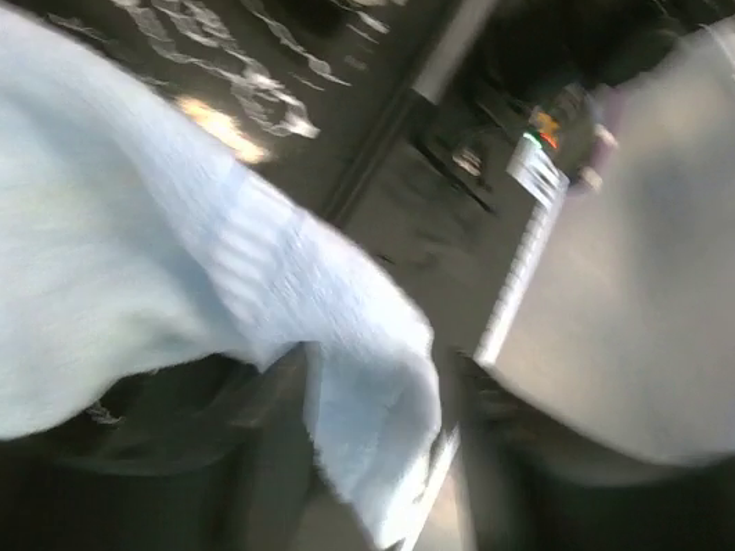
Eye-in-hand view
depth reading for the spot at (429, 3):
34 centimetres.
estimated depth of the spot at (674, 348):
44 centimetres.
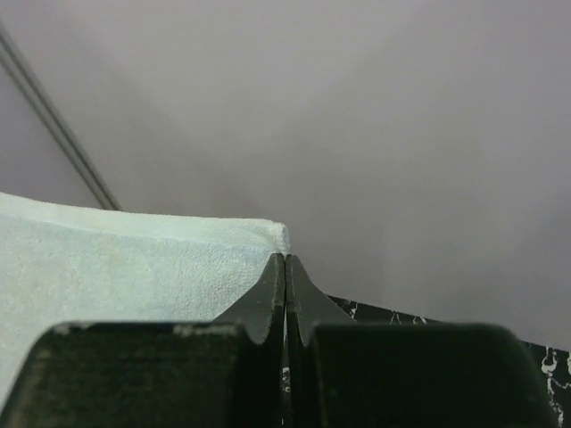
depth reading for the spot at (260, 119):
53 centimetres.
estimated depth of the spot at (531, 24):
33 centimetres.
